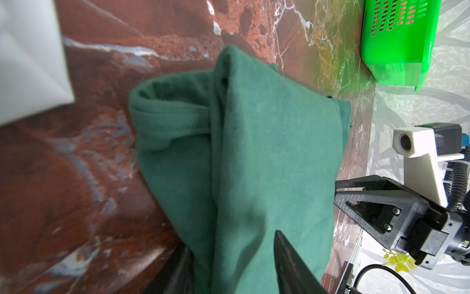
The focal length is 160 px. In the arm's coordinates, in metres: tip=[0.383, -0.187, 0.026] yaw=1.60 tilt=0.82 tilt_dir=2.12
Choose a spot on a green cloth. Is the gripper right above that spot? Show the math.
Green cloth: pixel (242, 140)
Spot straight below the gripper: (232, 241)
Gap right in the image: about -0.002 m
Gap up in the image: about 0.055 m
Image right, in the arm's axes = (cos(yaw), sin(yaw)) = (cos(1.60), sin(1.60)) = (-0.029, 1.000)
Image up, in the arm's axes = (-sin(yaw), cos(yaw)) = (-1.000, -0.029)
Move = gap right * image right + gap up * image up = -0.002 * (-0.029, 1.000) + 0.055 * (-1.000, -0.029) = (-0.055, -0.004) m
Target = tip + move = (0.383, -0.187) + (-0.055, -0.004) = (0.328, -0.191) m
Length of the move = sqrt((-0.055)^2 + (-0.004)^2) = 0.055 m
Lined up (within 0.02 m)? 0.055 >= 0.02, so no
